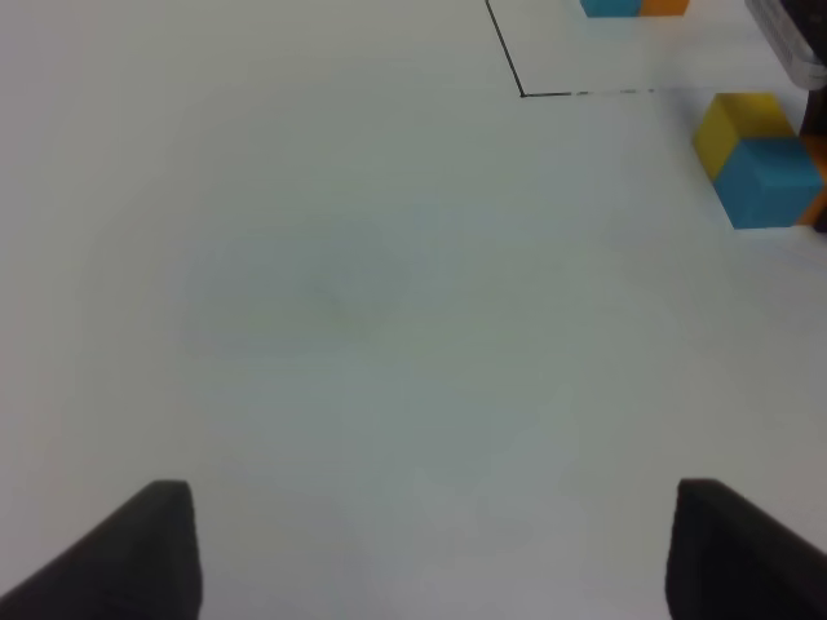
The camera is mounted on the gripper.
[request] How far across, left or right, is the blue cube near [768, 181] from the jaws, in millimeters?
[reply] right by 198 millimeters
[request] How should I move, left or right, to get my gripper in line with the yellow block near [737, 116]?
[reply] right
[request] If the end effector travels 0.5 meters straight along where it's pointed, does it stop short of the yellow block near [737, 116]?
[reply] nope
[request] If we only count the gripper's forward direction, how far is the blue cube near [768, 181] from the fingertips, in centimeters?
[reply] around 34 centimeters
